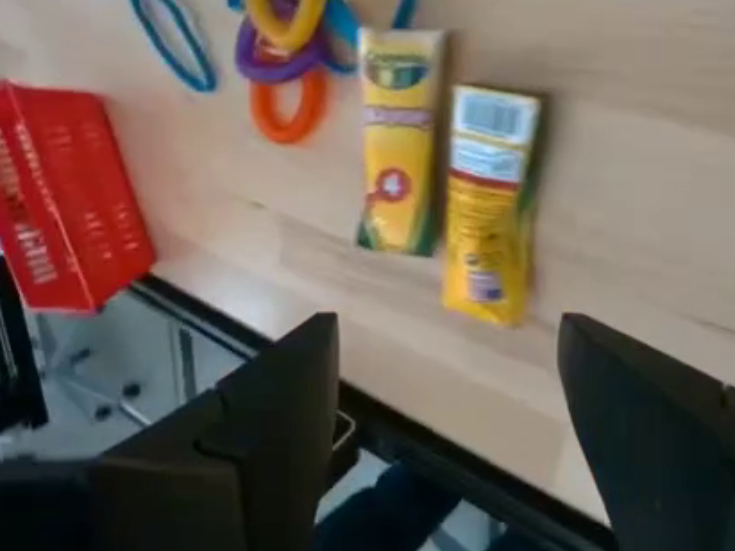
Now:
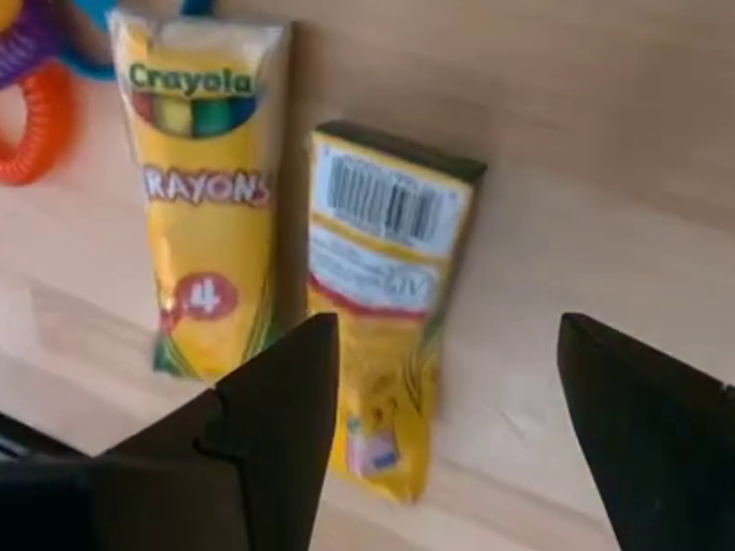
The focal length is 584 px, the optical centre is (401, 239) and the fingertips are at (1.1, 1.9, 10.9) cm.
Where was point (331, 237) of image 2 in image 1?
[464, 141]
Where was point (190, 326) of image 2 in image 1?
[383, 205]
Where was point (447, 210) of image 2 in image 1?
[527, 114]
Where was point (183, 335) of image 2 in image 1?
[378, 212]
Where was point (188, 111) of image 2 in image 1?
[392, 75]
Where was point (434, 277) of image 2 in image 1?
[521, 157]
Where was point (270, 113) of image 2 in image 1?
[435, 77]
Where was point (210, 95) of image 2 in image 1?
[403, 66]
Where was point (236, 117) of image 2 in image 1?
[416, 77]
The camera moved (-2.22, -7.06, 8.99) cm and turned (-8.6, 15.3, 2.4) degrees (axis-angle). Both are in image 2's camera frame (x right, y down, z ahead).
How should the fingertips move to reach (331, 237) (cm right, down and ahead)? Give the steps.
In image 1: (464, 141)
Lens distortion: small
Without the rotation = (464, 141) rotated by (8.6, -15.3, -2.4) degrees = (300, 47)
Disparity in y = 47 − 237 = -190 px
Pixels from centre = 47 − 239 = -192 px
Depth = (focal length × move down − pixels from centre × move ahead) / disparity = (584 × (-7.06) − (-192) × 8.99) / (-190) = (-4123.04 − (-1726.08)) / (-190) = -2396.96 / (-190) = 12.6 cm
Right of the camera = (x − centre x) × depth / focal length = (331 − 401) × 12.6 / 584 = -1.5 cm
Down from the camera = (y − centre y) × depth / focal length = (237 − 239) × 12.6 / 584 = 0.0 cm
From the fingertips = (right, down, depth) − fingertips = (-1.5, 0.0, 12.6) − (1.1, 1.9, 10.9) = (-2.6, -1.9, 1.7) cm
Between the fingers? no
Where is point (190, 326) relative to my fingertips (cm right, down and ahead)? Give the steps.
In image 1: (383, 205)
Lens distortion: small
Without the rotation = (383, 205) rotated by (8.6, -15.3, -2.4) degrees = (216, 116)
Disparity in y = 116 − 326 = -210 px
Pixels from centre = 116 − 239 = -123 px
Depth = (focal length × move down − pixels from centre × move ahead) / disparity = (584 × (-7.06) − (-123) × 8.99) / (-210) = (-4123.04 − (-1105.77)) / (-210) = -3017.27 / (-210) = 14.4 cm
Right of the camera = (x − centre x) × depth / focal length = (190 − 401) × 14.4 / 584 = -5.2 cm
Down from the camera = (y − centre y) × depth / focal length = (326 − 239) × 14.4 / 584 = 2.1 cm
From the fingertips = (right, down, depth) − fingertips = (-5.2, 2.1, 14.4) − (1.1, 1.9, 10.9) = (-6.3, 0.2, 3.5) cm
Between the fingers? no
